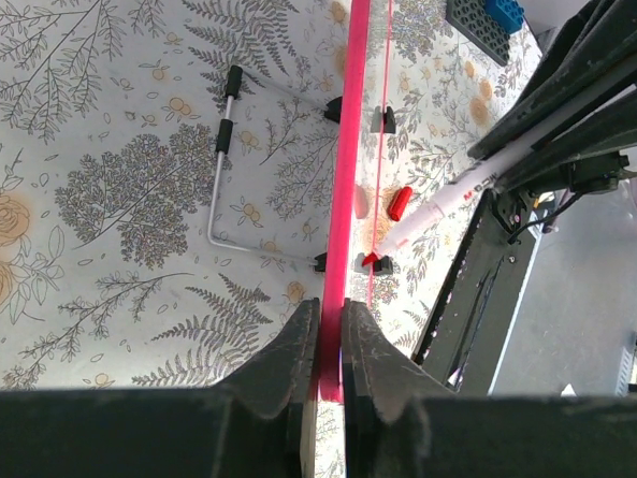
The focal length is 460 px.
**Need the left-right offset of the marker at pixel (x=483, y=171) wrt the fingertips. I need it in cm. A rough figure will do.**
Right: 5 cm

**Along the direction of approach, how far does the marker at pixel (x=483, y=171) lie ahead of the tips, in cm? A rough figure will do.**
5 cm

